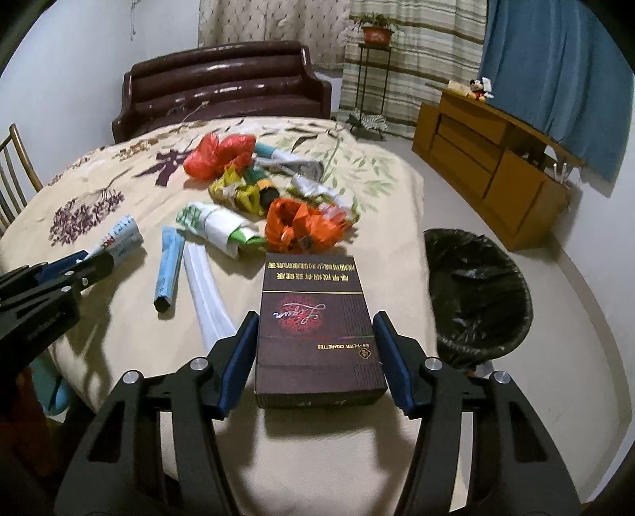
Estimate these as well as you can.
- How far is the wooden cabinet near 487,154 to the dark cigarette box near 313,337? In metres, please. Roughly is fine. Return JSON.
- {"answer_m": 1.59}
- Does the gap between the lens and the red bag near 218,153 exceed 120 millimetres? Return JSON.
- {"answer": true}
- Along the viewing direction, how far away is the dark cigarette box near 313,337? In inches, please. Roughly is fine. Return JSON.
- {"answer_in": 4}
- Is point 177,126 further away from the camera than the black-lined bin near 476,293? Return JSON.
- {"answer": true}
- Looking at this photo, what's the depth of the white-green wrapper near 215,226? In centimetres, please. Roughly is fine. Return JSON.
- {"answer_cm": 17}
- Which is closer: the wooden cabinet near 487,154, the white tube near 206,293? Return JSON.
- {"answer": "white tube"}
